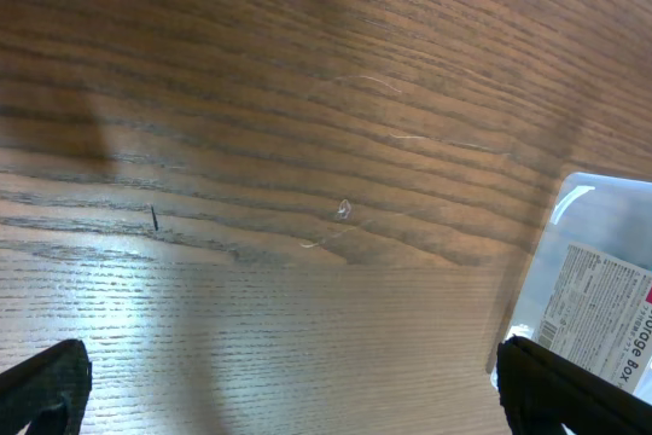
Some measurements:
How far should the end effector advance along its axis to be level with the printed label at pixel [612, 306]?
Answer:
Around 3.8 inches
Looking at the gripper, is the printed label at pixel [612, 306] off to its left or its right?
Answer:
Right
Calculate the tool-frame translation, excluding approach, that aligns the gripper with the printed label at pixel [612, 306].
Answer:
Right: 6.4 inches, down: 2.4 inches
